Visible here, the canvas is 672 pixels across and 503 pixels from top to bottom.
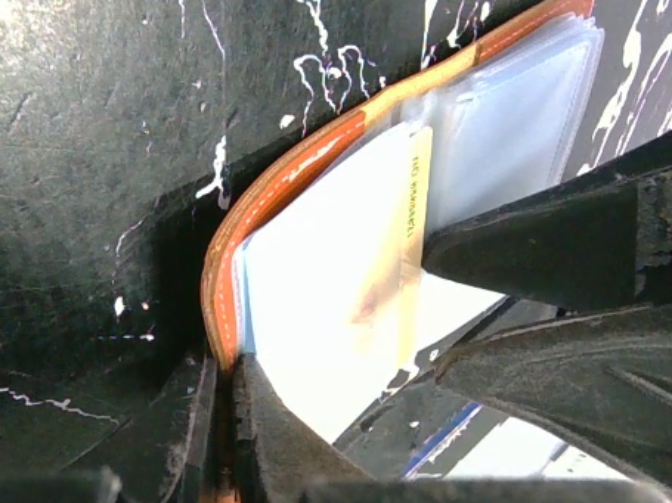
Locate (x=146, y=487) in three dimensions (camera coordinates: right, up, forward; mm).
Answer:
(-21, -27, 68)

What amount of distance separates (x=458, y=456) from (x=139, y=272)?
0.320 meters

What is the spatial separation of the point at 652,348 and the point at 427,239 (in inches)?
2.45

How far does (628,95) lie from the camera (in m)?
0.304

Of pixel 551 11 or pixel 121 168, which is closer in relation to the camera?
pixel 121 168

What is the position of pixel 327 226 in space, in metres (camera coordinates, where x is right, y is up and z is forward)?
(-0.002, 0.005, 0.144)

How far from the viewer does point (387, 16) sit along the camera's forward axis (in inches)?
5.64

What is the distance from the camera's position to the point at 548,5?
19.5cm

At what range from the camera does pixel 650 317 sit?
14.3cm

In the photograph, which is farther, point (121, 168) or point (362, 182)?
point (362, 182)

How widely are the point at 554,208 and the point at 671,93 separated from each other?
221mm

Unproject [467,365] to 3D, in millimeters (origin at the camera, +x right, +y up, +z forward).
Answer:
(29, -26, 152)

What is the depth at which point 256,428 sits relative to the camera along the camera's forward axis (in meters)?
0.093

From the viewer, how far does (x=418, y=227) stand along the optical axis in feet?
0.581

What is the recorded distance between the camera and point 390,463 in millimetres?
305

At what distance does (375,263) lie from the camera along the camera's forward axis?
168mm

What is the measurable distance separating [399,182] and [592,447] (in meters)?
0.079

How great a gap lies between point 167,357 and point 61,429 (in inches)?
1.08

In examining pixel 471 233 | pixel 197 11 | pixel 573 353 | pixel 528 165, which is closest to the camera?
pixel 197 11

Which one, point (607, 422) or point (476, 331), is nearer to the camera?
point (607, 422)

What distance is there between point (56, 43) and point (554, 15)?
6.13 inches

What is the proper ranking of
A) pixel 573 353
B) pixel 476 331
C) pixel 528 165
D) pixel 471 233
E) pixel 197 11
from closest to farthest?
1. pixel 197 11
2. pixel 573 353
3. pixel 471 233
4. pixel 528 165
5. pixel 476 331

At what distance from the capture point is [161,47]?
10.1 cm
